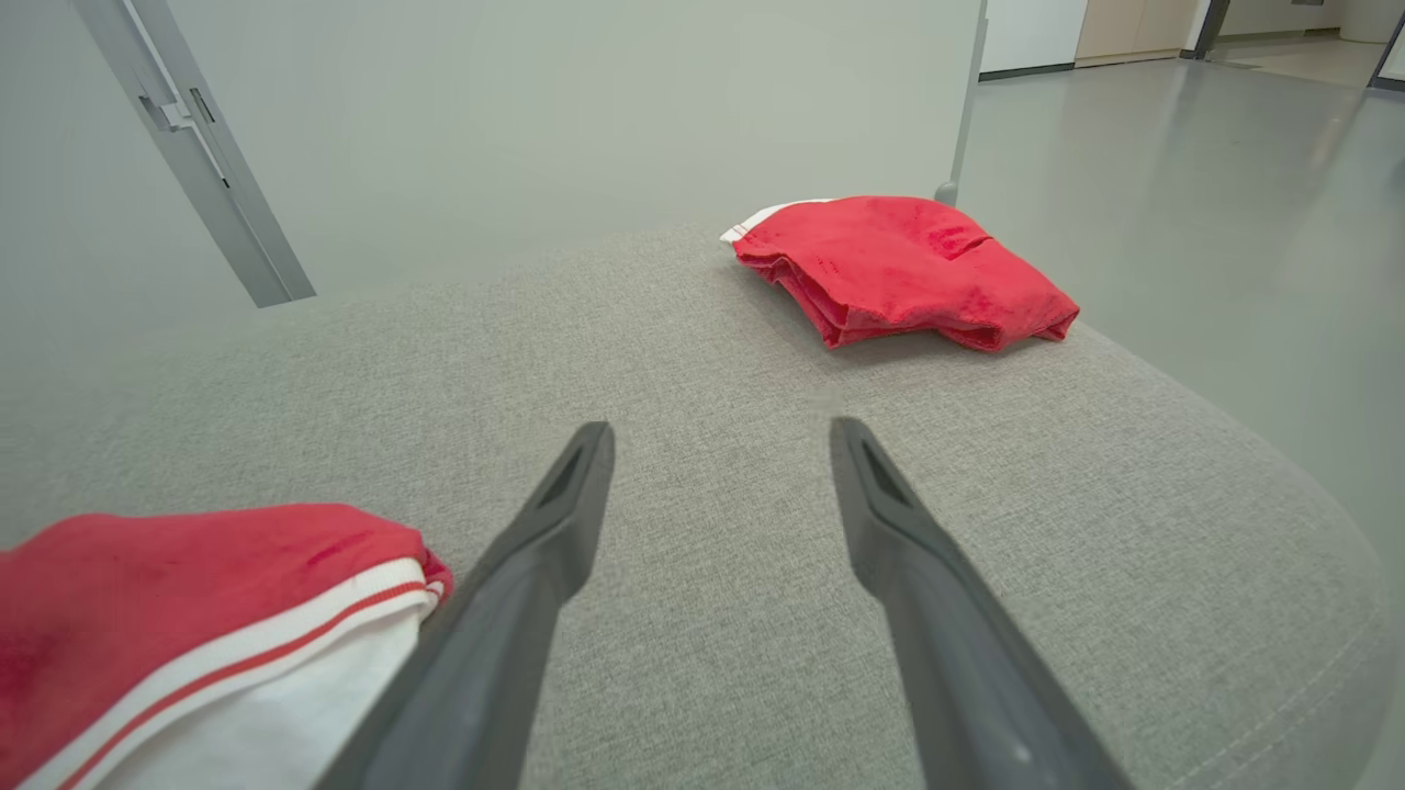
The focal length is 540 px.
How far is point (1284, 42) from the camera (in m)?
3.289
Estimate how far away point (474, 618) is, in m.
0.066
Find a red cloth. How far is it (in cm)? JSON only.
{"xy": [890, 267], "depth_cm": 28.2}
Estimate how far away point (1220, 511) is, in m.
0.212
